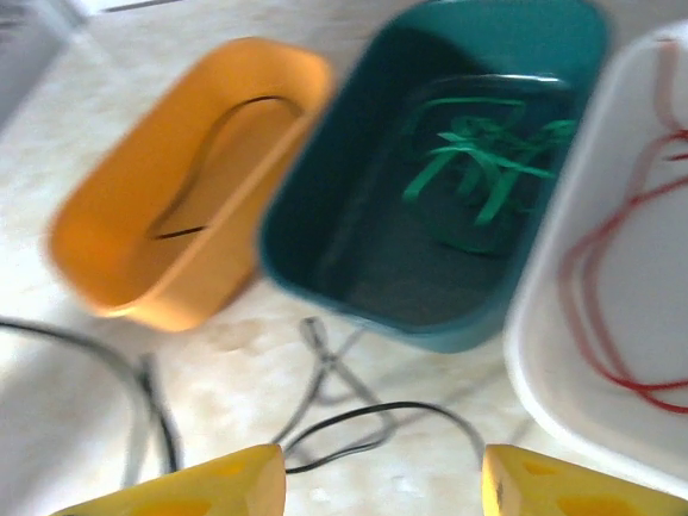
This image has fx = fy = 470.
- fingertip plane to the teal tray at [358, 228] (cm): 25.8
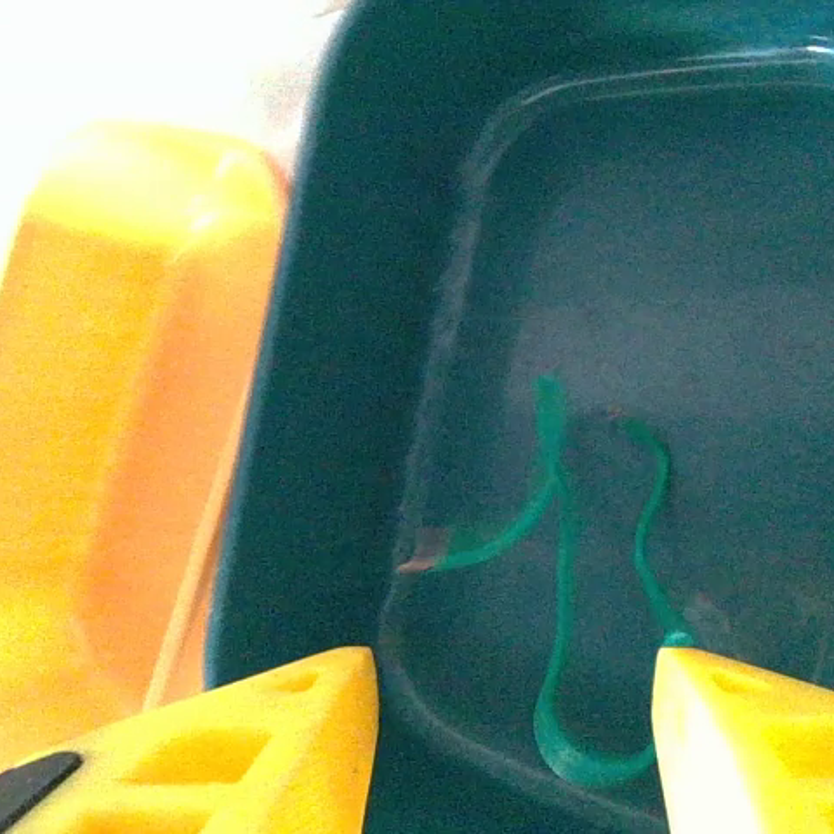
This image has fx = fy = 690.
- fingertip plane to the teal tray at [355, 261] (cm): 13.4
